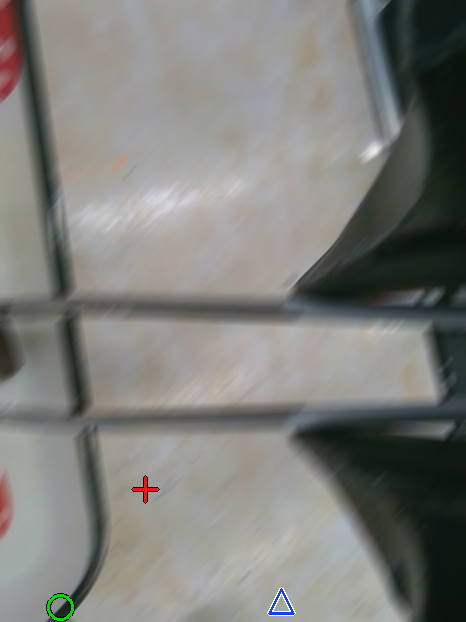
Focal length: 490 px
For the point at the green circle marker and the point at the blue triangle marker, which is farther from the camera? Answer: the point at the blue triangle marker
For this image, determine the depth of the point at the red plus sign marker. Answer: 0.232 metres
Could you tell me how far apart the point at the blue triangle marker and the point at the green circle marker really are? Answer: 0.120 metres
